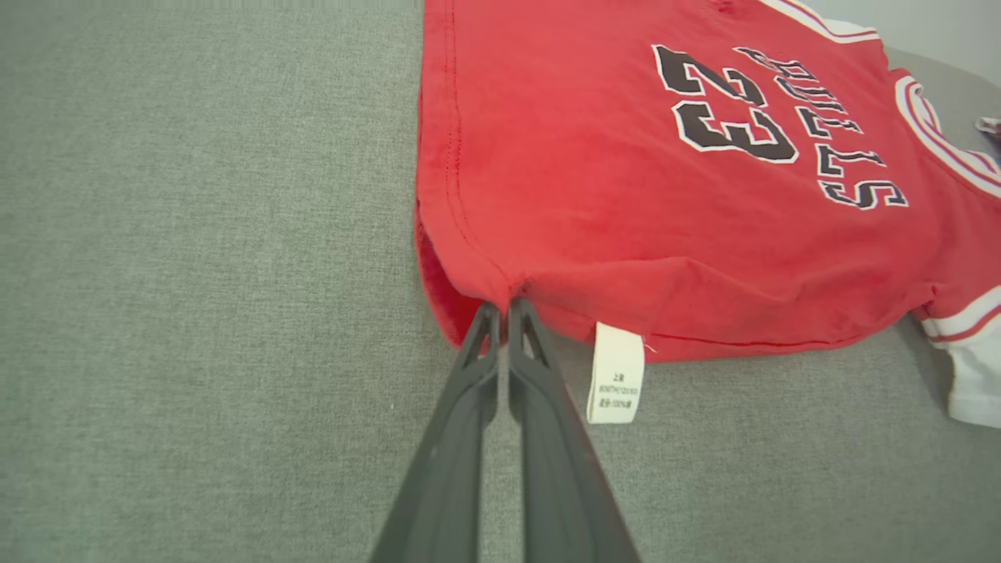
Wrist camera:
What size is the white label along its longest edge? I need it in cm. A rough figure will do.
Roughly 3 centimeters at its longest.

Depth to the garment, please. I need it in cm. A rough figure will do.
Roughly 20 centimeters.

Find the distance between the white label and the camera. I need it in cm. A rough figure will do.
Around 13 centimeters.

